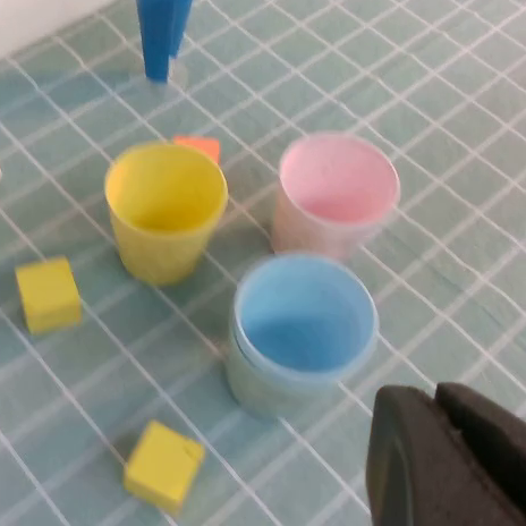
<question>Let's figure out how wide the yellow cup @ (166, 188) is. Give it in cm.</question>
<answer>7.4cm</answer>
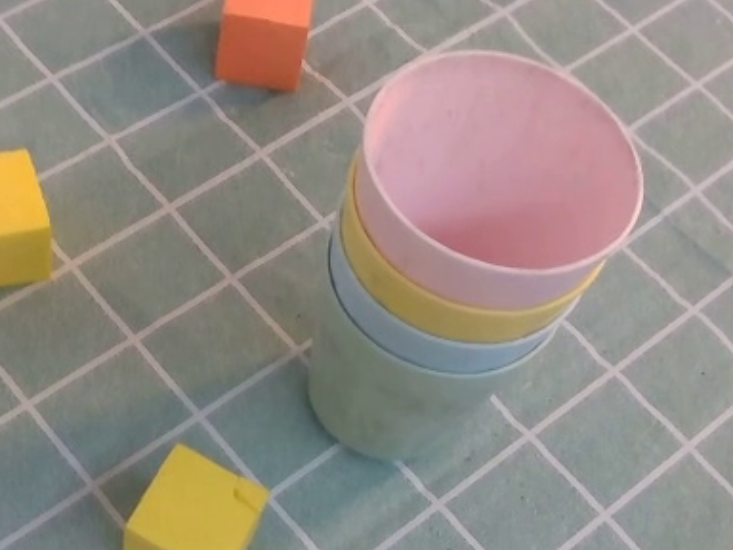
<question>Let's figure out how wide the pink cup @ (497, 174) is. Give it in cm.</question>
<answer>7.6cm</answer>
